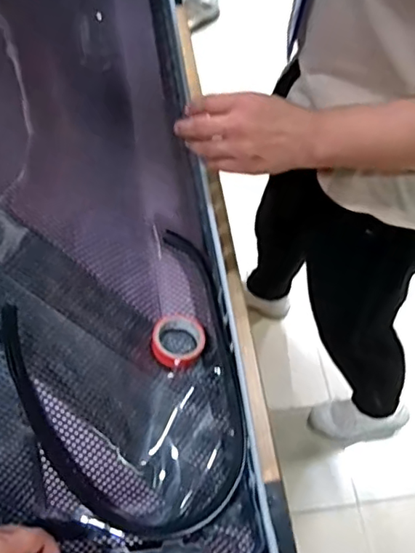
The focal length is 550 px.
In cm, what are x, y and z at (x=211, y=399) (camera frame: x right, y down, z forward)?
(0.4, 12.9, 56.5)

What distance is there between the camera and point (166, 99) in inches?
31.02

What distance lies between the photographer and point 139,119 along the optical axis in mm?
751

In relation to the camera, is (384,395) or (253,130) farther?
(384,395)

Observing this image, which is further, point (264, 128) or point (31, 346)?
point (264, 128)

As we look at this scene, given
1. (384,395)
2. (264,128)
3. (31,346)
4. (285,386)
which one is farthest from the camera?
(285,386)

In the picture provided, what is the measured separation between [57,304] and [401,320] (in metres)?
1.526

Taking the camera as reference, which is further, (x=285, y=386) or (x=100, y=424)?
(x=285, y=386)

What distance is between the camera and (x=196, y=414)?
1.822 ft

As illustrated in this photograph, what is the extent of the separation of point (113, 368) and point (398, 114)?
1.174ft

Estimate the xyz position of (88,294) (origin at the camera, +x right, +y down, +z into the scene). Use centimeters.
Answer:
(-12.4, 2.0, 56.5)

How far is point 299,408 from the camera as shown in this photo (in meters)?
1.499

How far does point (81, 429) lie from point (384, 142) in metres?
0.395

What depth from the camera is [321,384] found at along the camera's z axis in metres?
1.511

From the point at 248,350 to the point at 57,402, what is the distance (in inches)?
9.24

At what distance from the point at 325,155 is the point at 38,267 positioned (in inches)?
11.98

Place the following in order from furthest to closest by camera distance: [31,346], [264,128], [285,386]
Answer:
[285,386] → [264,128] → [31,346]

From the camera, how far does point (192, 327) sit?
596mm

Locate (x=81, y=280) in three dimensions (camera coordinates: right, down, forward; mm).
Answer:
(-132, 5, 567)

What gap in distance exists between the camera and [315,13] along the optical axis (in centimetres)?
66.1

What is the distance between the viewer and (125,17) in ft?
2.879

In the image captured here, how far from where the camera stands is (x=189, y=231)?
0.687m

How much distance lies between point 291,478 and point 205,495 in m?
0.949
